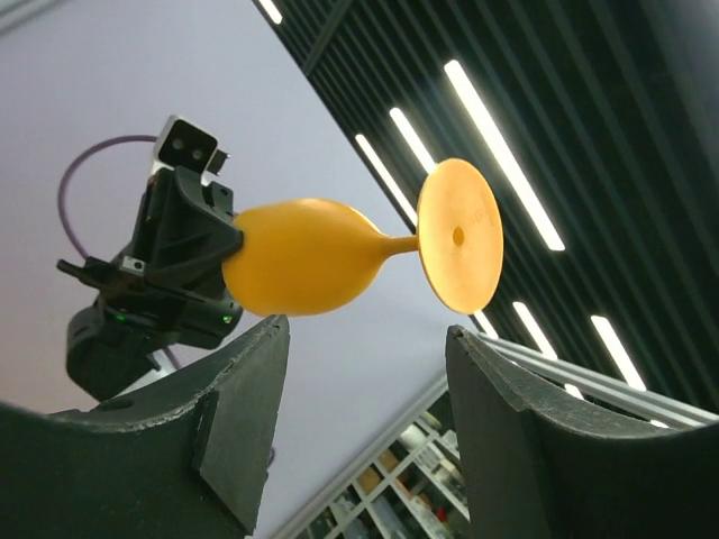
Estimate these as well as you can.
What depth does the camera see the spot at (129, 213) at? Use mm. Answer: 776 mm
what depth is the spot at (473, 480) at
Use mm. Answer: 104 mm
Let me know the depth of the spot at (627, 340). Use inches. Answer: 103.1 in
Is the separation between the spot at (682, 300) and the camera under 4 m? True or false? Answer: true
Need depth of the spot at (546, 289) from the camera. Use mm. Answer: 2951 mm
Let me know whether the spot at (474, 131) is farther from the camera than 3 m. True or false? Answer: false
